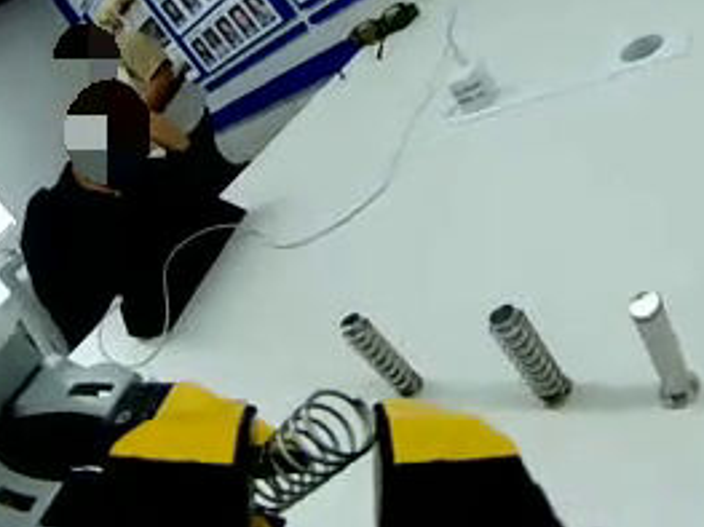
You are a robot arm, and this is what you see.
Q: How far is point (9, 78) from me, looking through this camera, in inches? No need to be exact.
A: 157 inches
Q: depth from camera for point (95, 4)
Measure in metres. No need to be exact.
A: 3.78 metres
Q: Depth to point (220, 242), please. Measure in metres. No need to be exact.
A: 0.70 metres
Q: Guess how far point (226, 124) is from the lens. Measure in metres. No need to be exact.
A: 4.13 metres
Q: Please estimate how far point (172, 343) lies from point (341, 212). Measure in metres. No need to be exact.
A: 0.22 metres
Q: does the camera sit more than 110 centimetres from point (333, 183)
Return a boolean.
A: false
